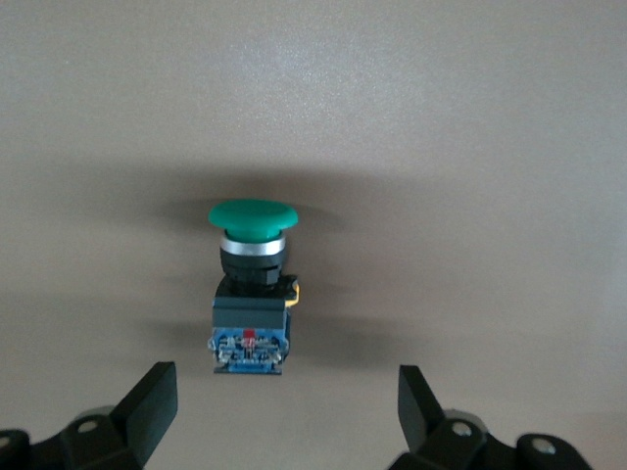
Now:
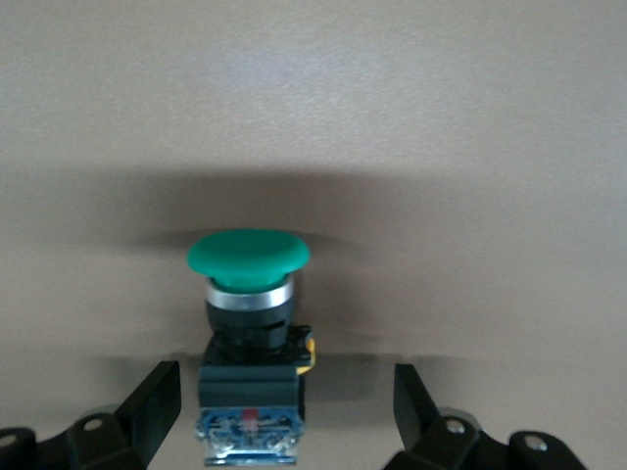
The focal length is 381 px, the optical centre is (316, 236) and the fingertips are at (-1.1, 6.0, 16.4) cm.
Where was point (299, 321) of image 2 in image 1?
[288, 272]
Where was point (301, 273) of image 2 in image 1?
[291, 239]
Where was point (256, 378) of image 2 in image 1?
[255, 307]
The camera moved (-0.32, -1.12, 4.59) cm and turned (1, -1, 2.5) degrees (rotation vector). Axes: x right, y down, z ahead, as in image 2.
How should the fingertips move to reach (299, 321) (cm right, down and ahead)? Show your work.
Same point in image 1: (288, 272)
Lens distortion: small
Without the rotation = (288, 272) rotated by (-1, 1, -2.5) degrees = (296, 280)
Disparity in y = 280 − 321 = -41 px
Pixels from centre = 280 − 236 = 44 px
Depth = (focal length × move down − pixels from centre × move ahead) ÷ disparity = (381 × (-1.12) − 44 × 4.59) ÷ (-41) = (-426.72 − 201.96) ÷ (-41) = -628.68 ÷ (-41) = 15.3 cm
Right of the camera = (x − centre x) × depth ÷ focal length = (299 − 316) × 15.3 ÷ 381 = -0.7 cm
Down from the camera = (y − centre y) × depth ÷ focal length = (321 − 236) × 15.3 ÷ 381 = 3.4 cm
From the fingertips = (right, down, depth) − fingertips = (-0.7, 3.4, 15.3) − (-1.1, 6.0, 16.4) = (0.4, -2.6, -1.1) cm
Between the fingers? no
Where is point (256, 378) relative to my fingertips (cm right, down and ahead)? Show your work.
Same point in image 1: (255, 307)
Lens distortion: small
Without the rotation = (255, 307) rotated by (-1, 1, -2.5) degrees = (265, 316)
Disparity in y = 316 − 378 = -62 px
Pixels from centre = 316 − 236 = 80 px
Depth = (focal length × move down − pixels from centre × move ahead) ÷ disparity = (381 × (-1.12) − 80 × 4.59) ÷ (-62) = (-426.72 − 367.2) ÷ (-62) = -793.92 ÷ (-62) = 12.8 cm
Right of the camera = (x − centre x) × depth ÷ focal length = (256 − 316) × 12.8 ÷ 381 = -2.0 cm
Down from the camera = (y − centre y) × depth ÷ focal length = (378 − 236) × 12.8 ÷ 381 = 4.8 cm
From the fingertips = (right, down, depth) − fingertips = (-2.0, 4.8, 12.8) − (-1.1, 6.0, 16.4) = (-0.9, -1.2, -3.6) cm
Between the fingers? maybe
